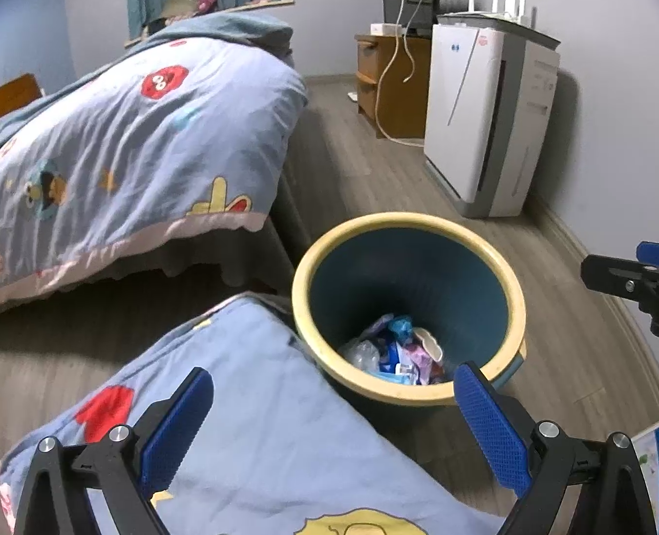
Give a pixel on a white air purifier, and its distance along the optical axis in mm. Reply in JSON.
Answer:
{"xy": [486, 118], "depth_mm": 623}

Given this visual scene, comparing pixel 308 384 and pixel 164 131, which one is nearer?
pixel 308 384

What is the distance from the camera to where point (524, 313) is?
272 mm

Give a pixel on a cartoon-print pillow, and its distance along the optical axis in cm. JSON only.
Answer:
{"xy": [257, 450], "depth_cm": 22.4}

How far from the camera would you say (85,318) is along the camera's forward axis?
620 mm

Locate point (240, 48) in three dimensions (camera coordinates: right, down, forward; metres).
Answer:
(-0.151, -0.373, 0.394)

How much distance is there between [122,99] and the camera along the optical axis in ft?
1.079

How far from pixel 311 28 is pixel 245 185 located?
2711 millimetres

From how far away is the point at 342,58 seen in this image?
2.304 m

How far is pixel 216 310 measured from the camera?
337 millimetres

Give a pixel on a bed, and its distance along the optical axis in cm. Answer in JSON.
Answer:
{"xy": [105, 157], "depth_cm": 34.9}

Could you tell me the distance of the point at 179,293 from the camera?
0.671 metres

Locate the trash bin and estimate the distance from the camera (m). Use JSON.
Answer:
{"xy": [511, 298], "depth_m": 0.294}

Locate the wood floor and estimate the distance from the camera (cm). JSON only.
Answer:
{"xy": [579, 372], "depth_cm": 45.6}

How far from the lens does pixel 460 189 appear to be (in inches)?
32.59

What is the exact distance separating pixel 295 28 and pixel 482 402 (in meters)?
2.969

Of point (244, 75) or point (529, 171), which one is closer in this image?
point (244, 75)

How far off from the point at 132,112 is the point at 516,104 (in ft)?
2.701

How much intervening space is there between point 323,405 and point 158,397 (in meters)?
0.175

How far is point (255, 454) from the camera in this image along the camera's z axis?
220 millimetres

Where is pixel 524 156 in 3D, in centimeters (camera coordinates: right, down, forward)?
(55.3, -32.6, 68.9)

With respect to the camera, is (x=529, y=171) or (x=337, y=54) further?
(x=337, y=54)
